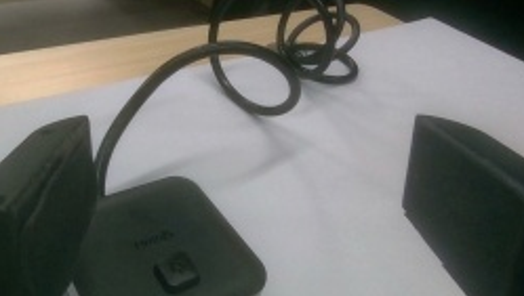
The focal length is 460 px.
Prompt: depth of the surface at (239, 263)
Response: Roughly 15.6cm

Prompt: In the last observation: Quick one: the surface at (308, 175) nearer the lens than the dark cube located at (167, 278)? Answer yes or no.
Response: No

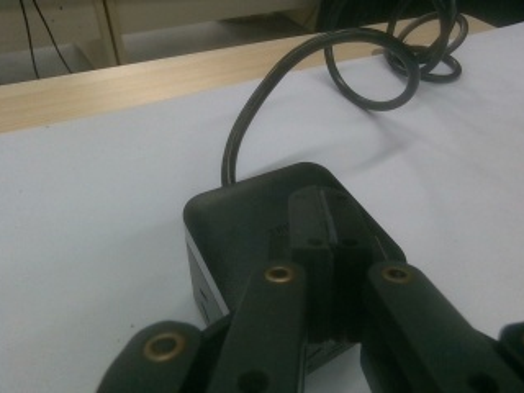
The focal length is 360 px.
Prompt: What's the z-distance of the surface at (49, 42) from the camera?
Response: Roughly 114.8cm

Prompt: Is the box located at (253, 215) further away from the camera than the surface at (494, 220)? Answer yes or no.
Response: No

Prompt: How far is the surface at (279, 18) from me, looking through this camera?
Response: Roughly 200.5cm

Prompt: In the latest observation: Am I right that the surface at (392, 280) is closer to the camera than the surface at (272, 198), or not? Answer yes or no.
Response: Yes

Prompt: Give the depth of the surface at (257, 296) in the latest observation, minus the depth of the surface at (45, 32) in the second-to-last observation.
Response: -145.9cm

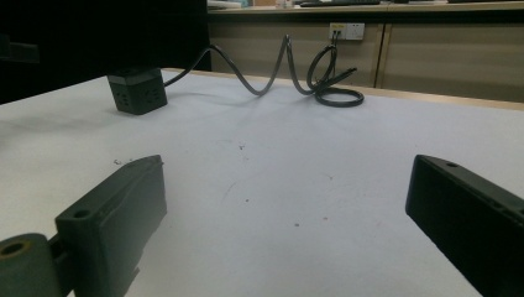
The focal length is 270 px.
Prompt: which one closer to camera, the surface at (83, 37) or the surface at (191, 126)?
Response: The surface at (191, 126)

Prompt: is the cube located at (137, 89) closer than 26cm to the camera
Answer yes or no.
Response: No

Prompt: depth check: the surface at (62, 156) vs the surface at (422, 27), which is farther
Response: The surface at (422, 27)

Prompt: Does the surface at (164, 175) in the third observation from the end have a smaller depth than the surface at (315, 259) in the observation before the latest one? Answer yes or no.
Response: No

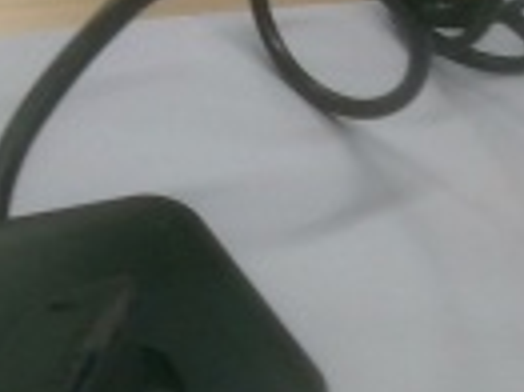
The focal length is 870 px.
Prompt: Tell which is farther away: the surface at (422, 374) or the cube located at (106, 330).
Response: The surface at (422, 374)

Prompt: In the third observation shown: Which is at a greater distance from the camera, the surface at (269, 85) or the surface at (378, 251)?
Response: The surface at (269, 85)

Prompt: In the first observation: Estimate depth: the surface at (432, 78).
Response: Roughly 45.9cm

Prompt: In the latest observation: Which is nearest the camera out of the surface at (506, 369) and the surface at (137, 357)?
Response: The surface at (137, 357)

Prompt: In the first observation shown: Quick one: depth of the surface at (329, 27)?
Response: Roughly 33.0cm

